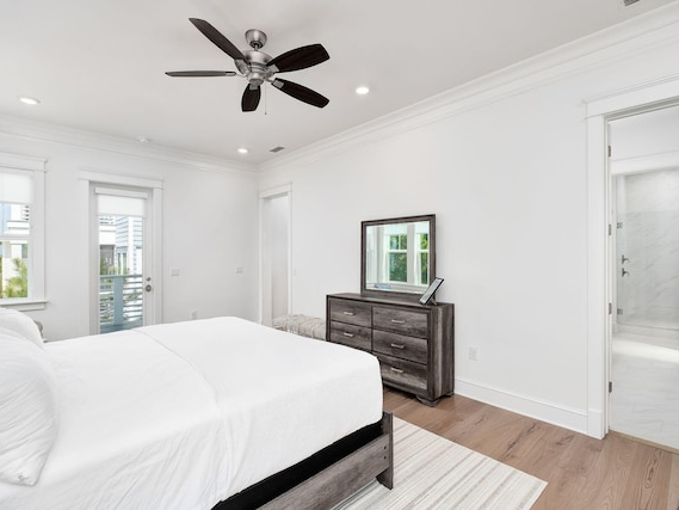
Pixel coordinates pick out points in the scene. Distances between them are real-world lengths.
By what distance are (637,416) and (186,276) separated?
5.21m

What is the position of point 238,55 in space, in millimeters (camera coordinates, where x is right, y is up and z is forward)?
(-605, 1191, 2015)

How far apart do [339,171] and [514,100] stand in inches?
83.9

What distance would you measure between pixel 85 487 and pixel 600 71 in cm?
358

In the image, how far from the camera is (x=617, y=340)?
16.0 ft

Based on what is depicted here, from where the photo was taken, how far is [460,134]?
3.15 m

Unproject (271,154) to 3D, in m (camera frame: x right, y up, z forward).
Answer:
(-1.02, 1.51, 5.09)

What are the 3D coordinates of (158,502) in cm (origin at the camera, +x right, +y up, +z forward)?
(-60, -82, 113)

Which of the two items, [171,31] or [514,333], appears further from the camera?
[514,333]

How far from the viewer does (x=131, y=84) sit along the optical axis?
2.95 m

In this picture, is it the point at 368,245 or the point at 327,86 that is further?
the point at 368,245

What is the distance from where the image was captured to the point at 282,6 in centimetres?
204

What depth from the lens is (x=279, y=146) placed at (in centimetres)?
468

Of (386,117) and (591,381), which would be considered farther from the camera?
(386,117)

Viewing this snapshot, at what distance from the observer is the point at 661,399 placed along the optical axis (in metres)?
2.92

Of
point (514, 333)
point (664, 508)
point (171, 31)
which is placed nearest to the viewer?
point (664, 508)

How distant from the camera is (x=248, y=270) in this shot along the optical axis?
5.62m

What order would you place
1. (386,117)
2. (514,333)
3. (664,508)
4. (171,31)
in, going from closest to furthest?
(664,508) → (171,31) → (514,333) → (386,117)

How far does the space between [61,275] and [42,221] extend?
64 cm

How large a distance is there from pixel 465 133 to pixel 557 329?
1.84 metres

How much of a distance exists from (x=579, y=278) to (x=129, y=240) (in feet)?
16.6

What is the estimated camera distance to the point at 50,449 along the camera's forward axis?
1.06 meters

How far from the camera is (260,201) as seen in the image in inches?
225
